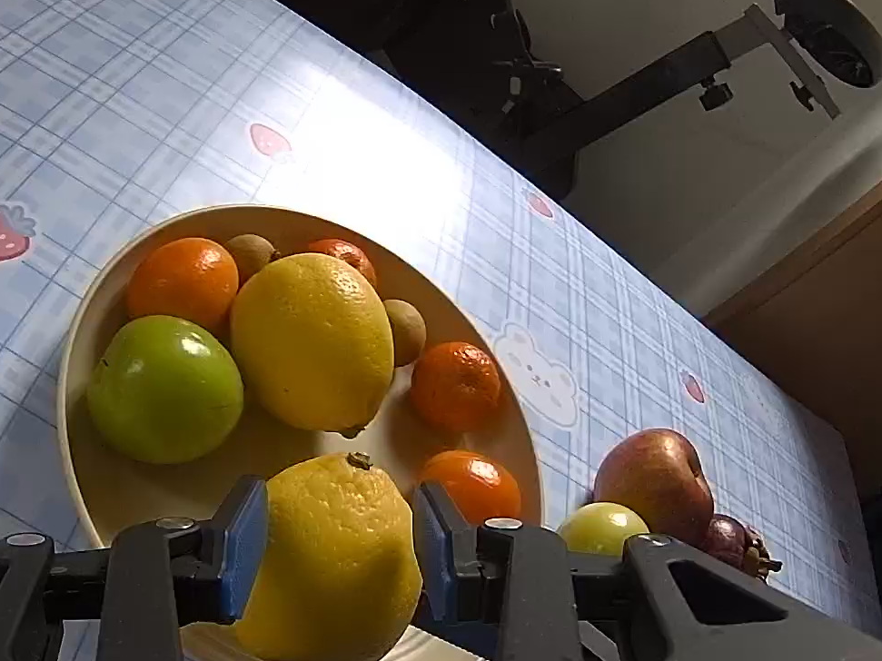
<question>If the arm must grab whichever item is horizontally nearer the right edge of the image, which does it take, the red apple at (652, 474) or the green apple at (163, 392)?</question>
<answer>the red apple</answer>
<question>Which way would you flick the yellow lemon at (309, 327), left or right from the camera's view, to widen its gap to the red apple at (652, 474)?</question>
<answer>left</answer>
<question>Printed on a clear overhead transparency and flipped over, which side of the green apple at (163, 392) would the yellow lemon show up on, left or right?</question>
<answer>left</answer>
